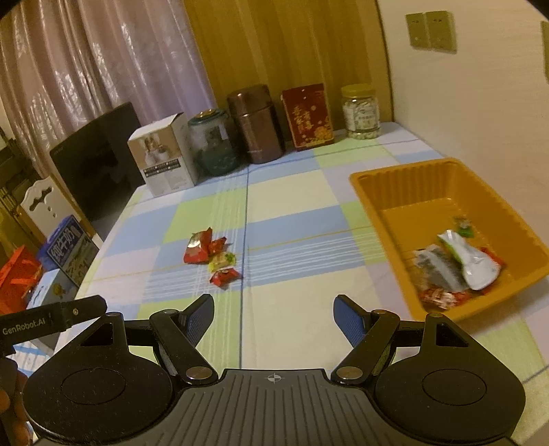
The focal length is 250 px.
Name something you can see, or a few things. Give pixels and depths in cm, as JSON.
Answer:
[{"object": "orange tray", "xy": [428, 186], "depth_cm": 36.8}]

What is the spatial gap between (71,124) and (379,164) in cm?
188.5

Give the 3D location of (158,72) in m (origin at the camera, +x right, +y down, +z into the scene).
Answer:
(-0.680, -0.977, 1.180)

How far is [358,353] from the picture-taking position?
0.066 metres

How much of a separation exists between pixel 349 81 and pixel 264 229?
0.503 metres

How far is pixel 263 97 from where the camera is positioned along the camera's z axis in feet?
1.805

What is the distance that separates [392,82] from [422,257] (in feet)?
1.942

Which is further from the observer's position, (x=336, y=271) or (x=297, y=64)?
(x=297, y=64)

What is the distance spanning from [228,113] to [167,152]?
0.192 meters

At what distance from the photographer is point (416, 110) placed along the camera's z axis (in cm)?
52.8

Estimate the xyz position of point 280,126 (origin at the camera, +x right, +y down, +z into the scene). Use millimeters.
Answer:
(20, -306, 657)

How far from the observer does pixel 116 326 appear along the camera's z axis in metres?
0.072

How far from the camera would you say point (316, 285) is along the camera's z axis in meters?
0.326

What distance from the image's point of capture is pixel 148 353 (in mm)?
271

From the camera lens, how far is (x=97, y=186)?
0.804m

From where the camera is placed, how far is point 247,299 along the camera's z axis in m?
0.336

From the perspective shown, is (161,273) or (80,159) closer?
(161,273)

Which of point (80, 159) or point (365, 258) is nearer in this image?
point (365, 258)
